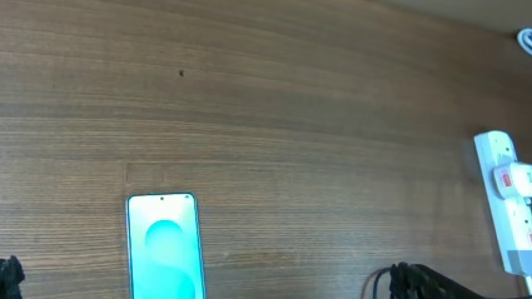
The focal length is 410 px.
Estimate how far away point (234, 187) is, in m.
0.44
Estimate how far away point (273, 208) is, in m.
0.45
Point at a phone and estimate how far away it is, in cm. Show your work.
Pixel: (167, 270)
Edges: (131, 277), (203, 273)
Size in pixels = √((203 − 131)² + (277 − 273)²) = 72 px
Actual size ≈ 6.9 cm
Distance = focal length × actual size ÷ size in pixels = 410 × 6.9 ÷ 72 = 39.3 cm
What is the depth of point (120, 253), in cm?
37.5
